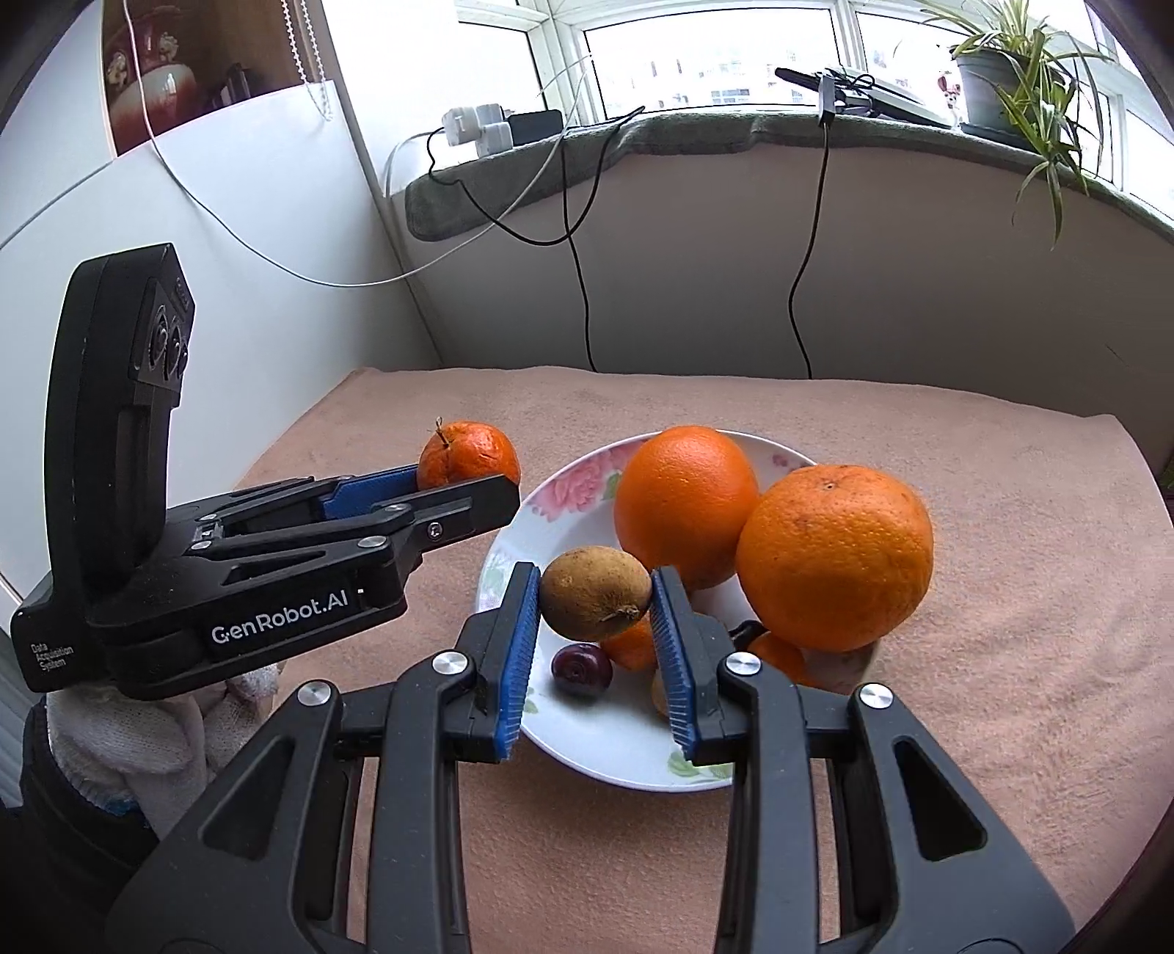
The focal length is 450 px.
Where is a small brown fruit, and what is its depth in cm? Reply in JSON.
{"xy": [593, 591], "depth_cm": 10.5}
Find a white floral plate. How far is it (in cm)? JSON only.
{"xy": [617, 740], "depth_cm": 14.2}
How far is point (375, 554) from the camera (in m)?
0.089
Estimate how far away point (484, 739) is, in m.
0.063
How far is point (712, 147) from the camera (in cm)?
31.9
